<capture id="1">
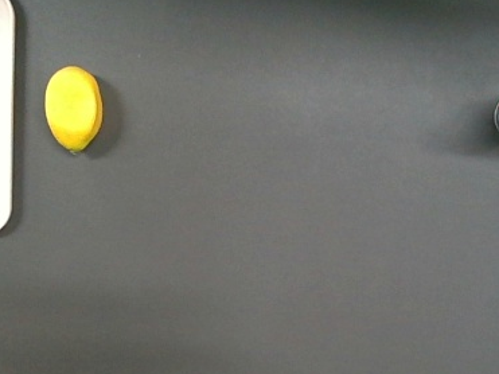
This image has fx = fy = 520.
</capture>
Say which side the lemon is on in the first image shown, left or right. Left
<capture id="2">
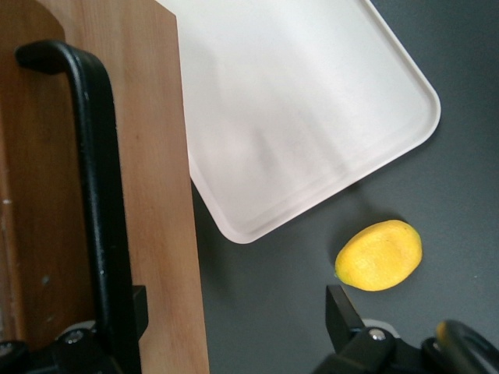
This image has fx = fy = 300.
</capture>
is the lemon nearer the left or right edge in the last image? Right
